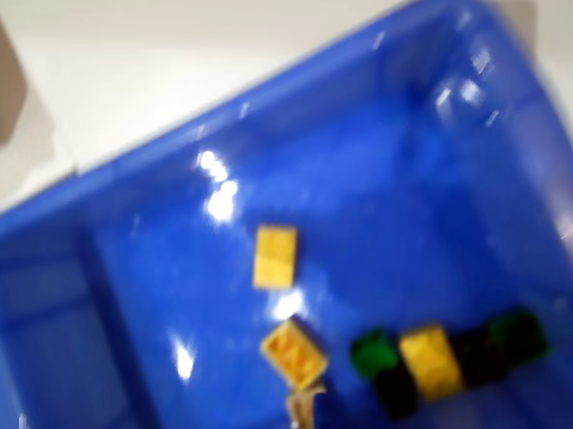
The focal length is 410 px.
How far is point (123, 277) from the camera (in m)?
0.24
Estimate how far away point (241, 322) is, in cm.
22.7
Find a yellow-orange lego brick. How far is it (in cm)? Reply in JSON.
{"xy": [275, 244], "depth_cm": 21.2}
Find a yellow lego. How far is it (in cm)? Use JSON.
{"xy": [426, 351], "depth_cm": 19.3}
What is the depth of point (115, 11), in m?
0.23
